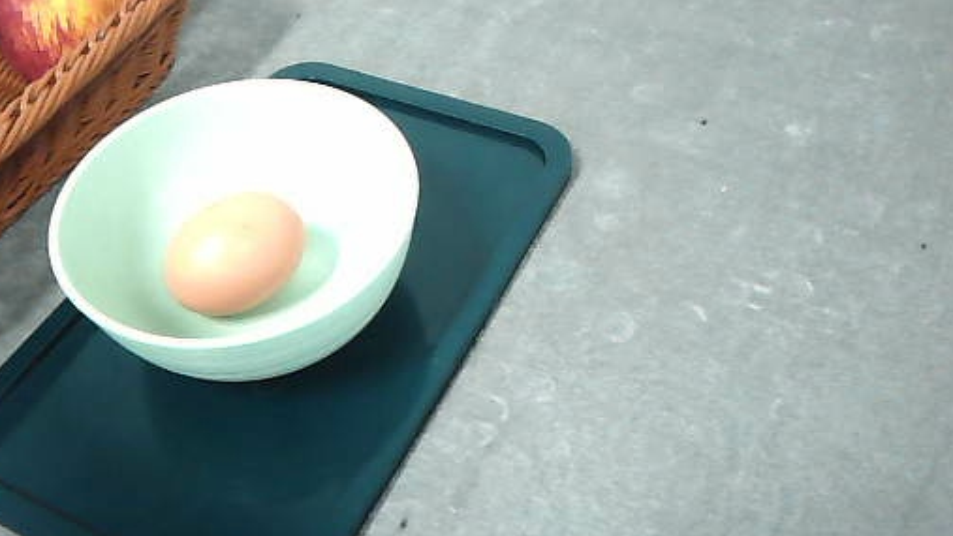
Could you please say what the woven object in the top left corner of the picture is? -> A brown wicker basket
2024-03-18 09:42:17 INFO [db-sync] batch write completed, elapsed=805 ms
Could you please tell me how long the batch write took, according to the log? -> The batch write took 805 ms.
What's the minimum gripper opening that fits around the bowl at (309, 147)? -> Around 0.128m, I'd say.
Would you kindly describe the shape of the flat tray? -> The tray is rectangular with rounded corners.
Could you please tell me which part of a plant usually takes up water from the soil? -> The roots usually take up water from the soil.
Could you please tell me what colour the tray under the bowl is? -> Dark teal
From this vantage point, how far off is the egg at (234, 254)? -> Estimated at 0.326m.
